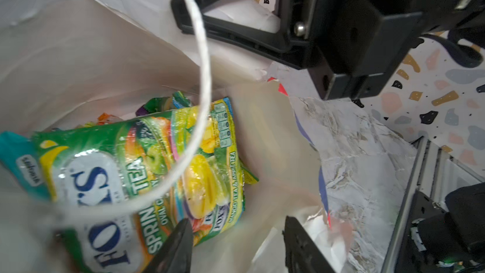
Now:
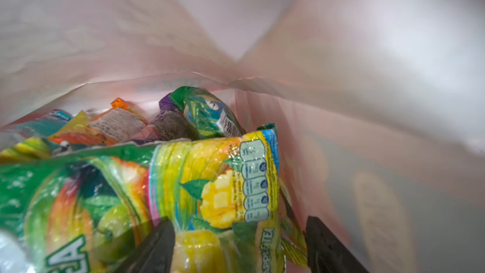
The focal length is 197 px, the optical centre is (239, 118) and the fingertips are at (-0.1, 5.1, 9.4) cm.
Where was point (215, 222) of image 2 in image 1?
[205, 148]
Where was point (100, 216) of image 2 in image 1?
[147, 148]
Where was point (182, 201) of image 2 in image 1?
[187, 139]
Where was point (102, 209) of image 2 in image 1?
[148, 145]
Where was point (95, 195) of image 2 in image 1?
[143, 137]
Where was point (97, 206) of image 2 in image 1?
[145, 143]
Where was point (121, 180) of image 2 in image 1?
[157, 127]
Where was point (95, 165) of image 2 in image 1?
[142, 121]
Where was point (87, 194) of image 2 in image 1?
[140, 136]
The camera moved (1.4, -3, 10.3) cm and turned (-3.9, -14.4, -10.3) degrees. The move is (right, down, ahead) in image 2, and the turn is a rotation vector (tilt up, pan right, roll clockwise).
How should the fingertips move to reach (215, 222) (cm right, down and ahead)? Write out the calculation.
Match in image 1: (205, 148)
Lens distortion: small
Corrected for the turn = (205, 148) rotated by (3.9, 14.4, 10.3) degrees = (251, 132)
Parallax in y = 132 − 222 = -90 px
Pixels from centre = 132 − 118 = 14 px
Depth = (focal length × move down − pixels from centre × move ahead) / parallax = (197 × (-3) − 14 × 10.3) / (-90) = (-591 − 144.2) / (-90) = -735.2 / (-90) = 8.2 cm
Right of the camera ≈ -1.0 cm
Down from the camera ≈ 4.0 cm
From the fingertips = (right, down, depth) − fingertips = (-1.0, 4.0, 8.2) − (-0.1, 5.1, 9.4) = (-0.9, -1.1, -1.2) cm
Would the fingertips close on that exact spot? maybe
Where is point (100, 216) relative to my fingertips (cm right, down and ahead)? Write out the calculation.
Match in image 1: (147, 148)
Lens distortion: small
Corrected for the turn = (147, 148) rotated by (3.9, 14.4, 10.3) degrees = (200, 121)
Parallax in x = 200 − 100 = 100 px
Pixels from centre = 200 − 239 = -39 px
Depth = (focal length × move right − pixels from centre × move ahead) / parallax = (197 × 1.4 − (-39) × 10.3) / 100 = (275.8 − (-401.7)) / 100 = 677.5 / 100 = 6.8 cm
Right of the camera ≈ -4.8 cm
Down from the camera ≈ 3.2 cm
From the fingertips = (right, down, depth) − fingertips = (-4.8, 3.2, 6.8) − (-0.1, 5.1, 9.4) = (-4.7, -1.9, -2.6) cm
Would the fingertips close on that exact spot? no
